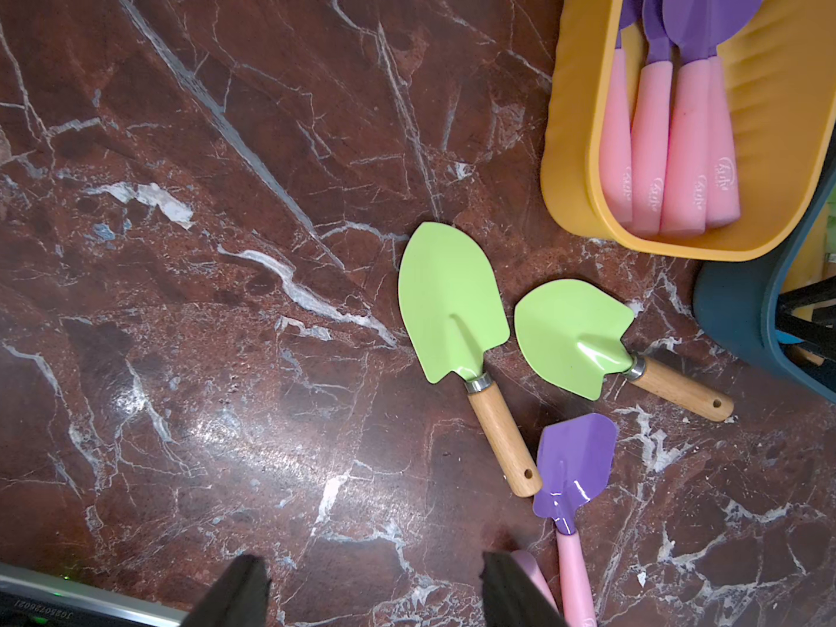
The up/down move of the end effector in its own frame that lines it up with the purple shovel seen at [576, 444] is 11.0 cm down.
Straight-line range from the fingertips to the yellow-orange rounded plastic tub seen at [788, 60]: 38.0 cm.
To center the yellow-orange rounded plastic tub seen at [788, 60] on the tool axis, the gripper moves 26.5 cm to the right and 12.9 cm up.
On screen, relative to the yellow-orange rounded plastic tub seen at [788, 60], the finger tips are lower.
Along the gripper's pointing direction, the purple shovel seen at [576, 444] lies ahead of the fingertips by 17.9 cm.
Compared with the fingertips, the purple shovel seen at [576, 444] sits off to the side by 15.8 cm to the right.
